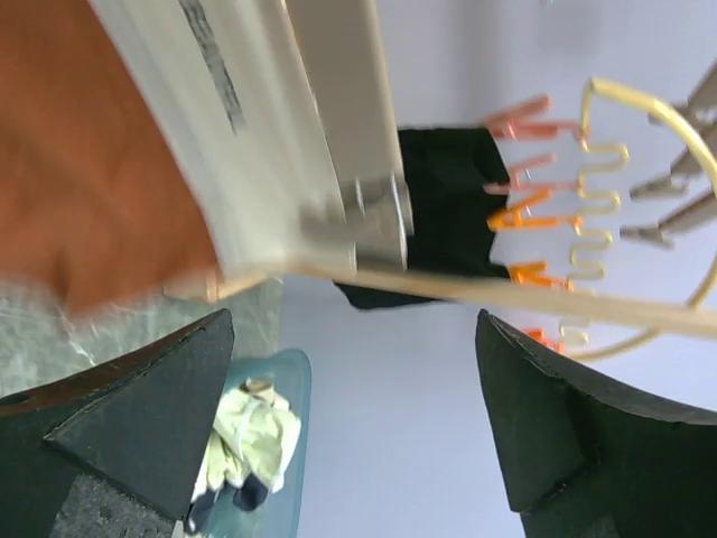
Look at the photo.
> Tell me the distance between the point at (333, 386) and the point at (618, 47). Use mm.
602
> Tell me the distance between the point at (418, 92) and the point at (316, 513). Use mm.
664
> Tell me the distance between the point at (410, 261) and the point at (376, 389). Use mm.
260
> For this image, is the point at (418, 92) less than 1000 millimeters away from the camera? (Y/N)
Y
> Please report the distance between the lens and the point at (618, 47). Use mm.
545
